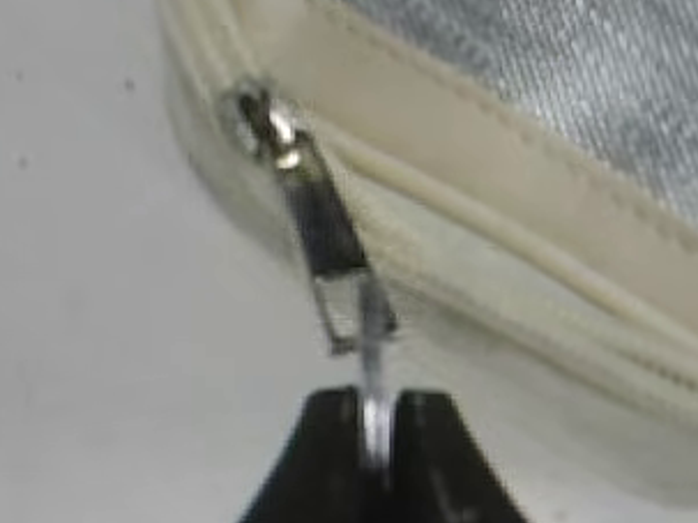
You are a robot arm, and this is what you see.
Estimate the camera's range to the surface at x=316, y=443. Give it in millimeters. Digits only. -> 105
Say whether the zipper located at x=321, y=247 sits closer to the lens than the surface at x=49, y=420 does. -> Yes.
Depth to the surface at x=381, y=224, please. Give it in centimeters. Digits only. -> 13.0
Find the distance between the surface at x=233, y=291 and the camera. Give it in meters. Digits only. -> 0.269
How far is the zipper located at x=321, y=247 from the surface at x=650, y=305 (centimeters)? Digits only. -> 3.9
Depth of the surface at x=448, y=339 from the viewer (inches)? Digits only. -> 5.8
